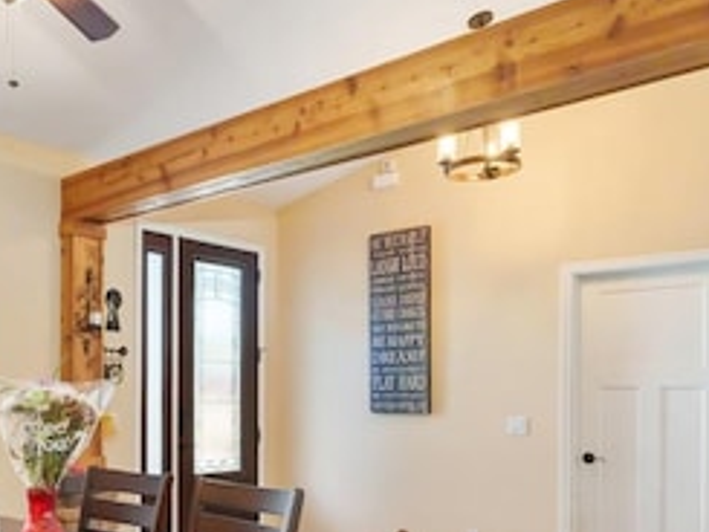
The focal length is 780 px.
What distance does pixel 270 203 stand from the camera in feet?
20.5

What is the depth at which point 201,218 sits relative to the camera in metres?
5.70

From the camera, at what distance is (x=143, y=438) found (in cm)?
501

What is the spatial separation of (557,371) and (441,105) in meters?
2.34

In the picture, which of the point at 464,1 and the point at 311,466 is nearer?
the point at 464,1

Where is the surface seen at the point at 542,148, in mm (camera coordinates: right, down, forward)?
(1031, -641, 5287)

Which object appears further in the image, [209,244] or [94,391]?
[209,244]

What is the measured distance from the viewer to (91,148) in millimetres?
4510

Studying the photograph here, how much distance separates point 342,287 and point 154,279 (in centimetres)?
142

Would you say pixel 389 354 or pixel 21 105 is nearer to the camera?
pixel 21 105

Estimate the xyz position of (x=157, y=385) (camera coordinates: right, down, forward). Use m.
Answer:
(-1.35, 0.82, 5.20)

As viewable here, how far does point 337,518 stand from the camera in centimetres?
573

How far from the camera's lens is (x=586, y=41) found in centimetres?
296

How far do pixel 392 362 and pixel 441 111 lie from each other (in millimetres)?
2649

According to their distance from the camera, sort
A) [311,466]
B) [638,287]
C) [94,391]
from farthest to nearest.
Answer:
[311,466] → [638,287] → [94,391]

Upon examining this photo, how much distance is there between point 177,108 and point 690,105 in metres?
2.70

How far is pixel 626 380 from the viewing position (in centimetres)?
491

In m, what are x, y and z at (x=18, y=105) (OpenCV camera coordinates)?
(-1.72, -0.83, 3.89)

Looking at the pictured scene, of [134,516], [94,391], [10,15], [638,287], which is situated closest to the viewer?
[94,391]

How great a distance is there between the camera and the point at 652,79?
303 centimetres

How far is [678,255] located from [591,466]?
1254 mm

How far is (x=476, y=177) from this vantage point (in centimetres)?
450

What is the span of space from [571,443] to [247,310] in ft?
8.13
